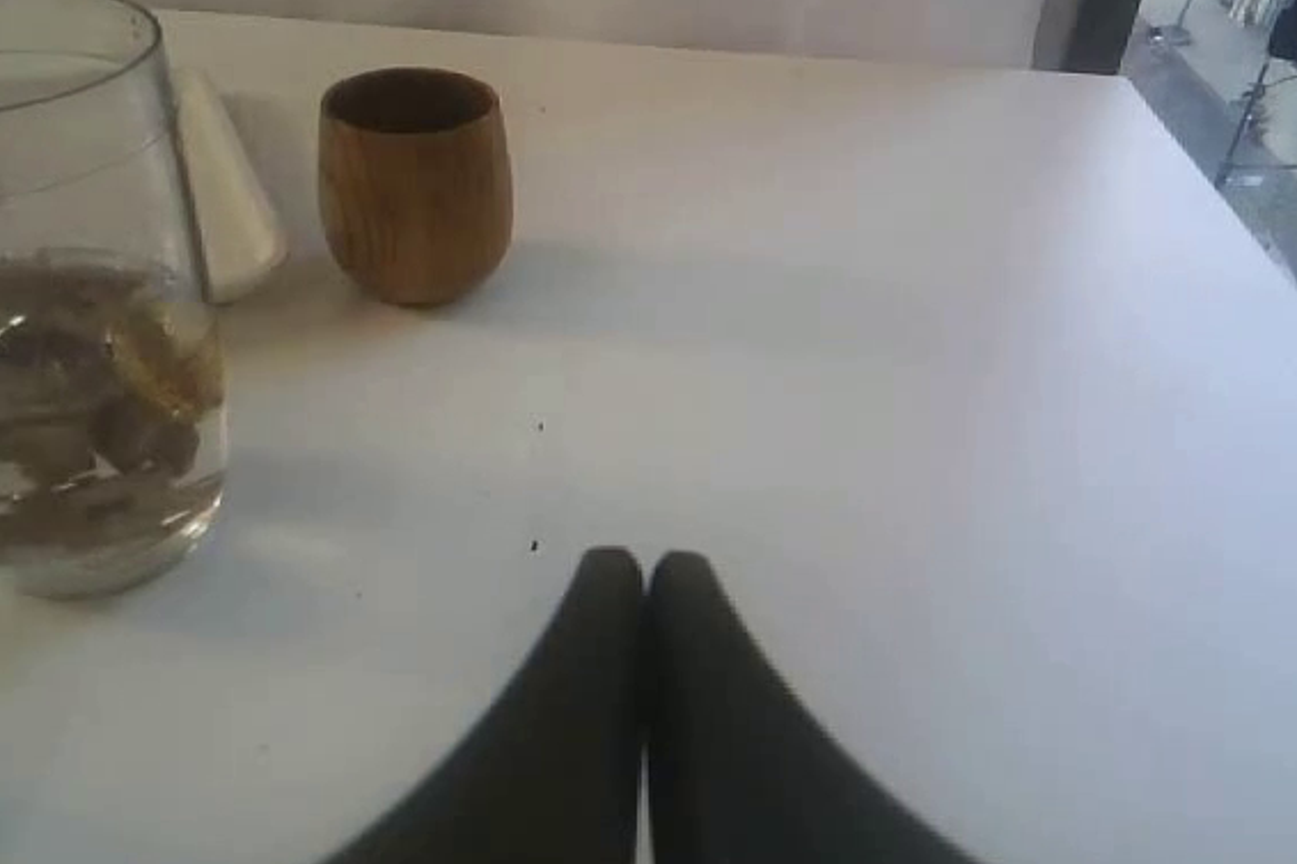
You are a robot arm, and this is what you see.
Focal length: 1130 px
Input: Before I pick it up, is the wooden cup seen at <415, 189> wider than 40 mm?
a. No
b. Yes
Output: b
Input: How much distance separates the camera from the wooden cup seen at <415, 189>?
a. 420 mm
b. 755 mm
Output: a
